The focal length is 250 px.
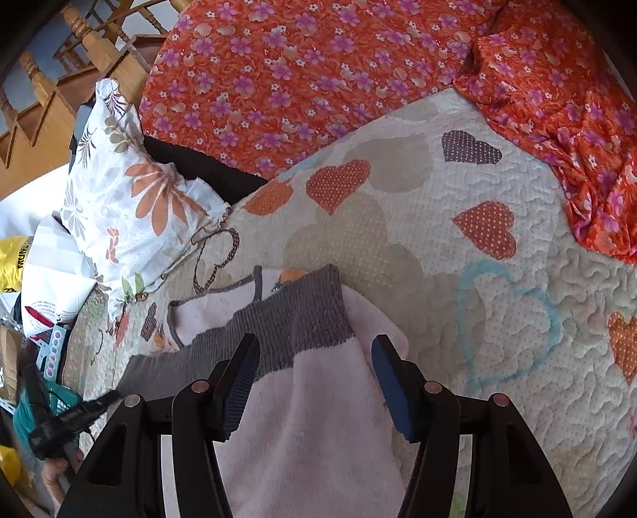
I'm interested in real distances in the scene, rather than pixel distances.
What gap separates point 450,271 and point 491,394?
9.8cm

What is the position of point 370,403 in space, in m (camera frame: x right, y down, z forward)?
(0.033, 0.076, 0.128)

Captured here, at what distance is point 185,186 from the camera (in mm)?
372

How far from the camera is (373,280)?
0.20 metres

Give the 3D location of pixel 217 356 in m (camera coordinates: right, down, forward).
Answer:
(-0.093, 0.078, 0.213)

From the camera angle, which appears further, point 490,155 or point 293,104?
point 293,104

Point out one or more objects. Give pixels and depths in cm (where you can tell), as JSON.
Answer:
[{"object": "wooden railing", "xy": [97, 48]}, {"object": "white floral pillow", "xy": [131, 203], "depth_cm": 32.6}, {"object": "grey ribbed waistband", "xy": [295, 327], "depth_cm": 18.8}, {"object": "small pale pink garment", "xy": [311, 403], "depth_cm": 13.9}, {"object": "orange-red flowered cloth", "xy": [319, 80], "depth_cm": 28.8}]

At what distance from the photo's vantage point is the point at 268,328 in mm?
203

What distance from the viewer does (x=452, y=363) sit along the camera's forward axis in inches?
5.41

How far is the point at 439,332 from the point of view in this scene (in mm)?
153

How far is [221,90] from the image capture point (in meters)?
0.28

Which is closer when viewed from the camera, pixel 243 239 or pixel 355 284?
pixel 355 284

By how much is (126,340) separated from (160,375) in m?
0.26

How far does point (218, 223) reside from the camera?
0.38 meters

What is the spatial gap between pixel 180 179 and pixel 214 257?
0.585ft

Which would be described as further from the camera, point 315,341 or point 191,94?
point 191,94

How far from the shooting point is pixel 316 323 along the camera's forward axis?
7.04 inches

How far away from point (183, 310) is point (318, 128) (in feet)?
1.15
